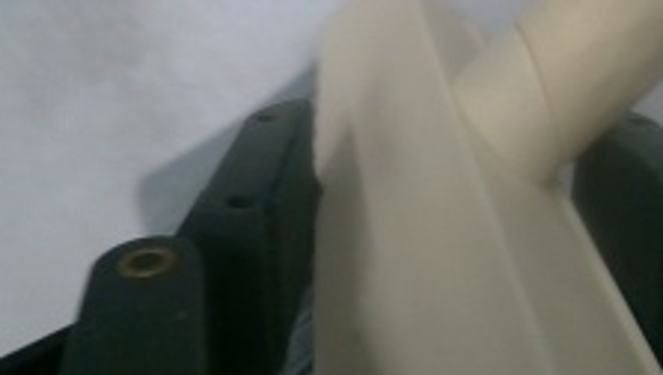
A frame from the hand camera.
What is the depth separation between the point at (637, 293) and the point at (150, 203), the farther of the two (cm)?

around 9.6 cm

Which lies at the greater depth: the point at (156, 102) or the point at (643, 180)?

the point at (156, 102)

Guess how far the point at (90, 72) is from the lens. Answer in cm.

around 19.6 cm

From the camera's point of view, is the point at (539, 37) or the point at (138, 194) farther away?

the point at (138, 194)

